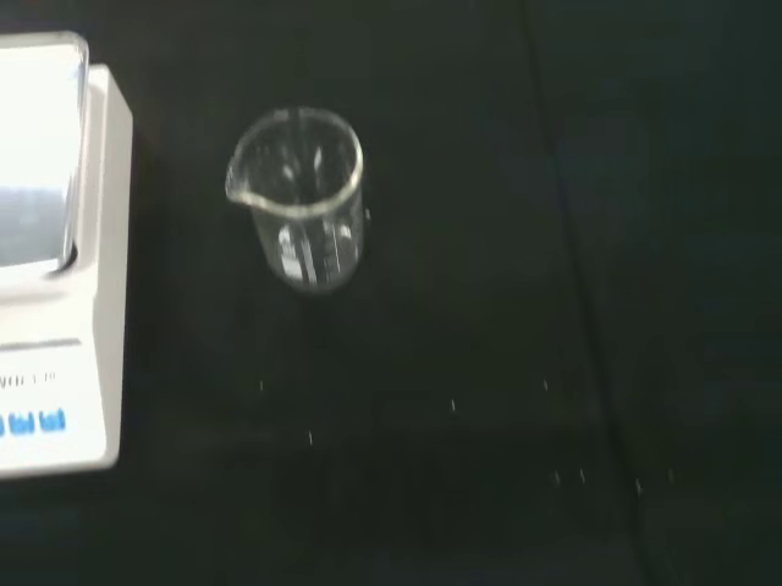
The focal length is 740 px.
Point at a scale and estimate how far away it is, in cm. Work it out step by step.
Location: (66, 121)
Endpoints: (65, 33), (65, 471)
Size in the image = 471 − 33 = 438 px
Real size ≈ 25.7 cm
Distance from the camera = focal length × real size ÷ size in the image = 740 × 25.7 ÷ 438 = 43.4 cm
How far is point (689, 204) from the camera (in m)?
0.501
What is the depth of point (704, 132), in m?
0.525
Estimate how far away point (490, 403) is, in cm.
44.3
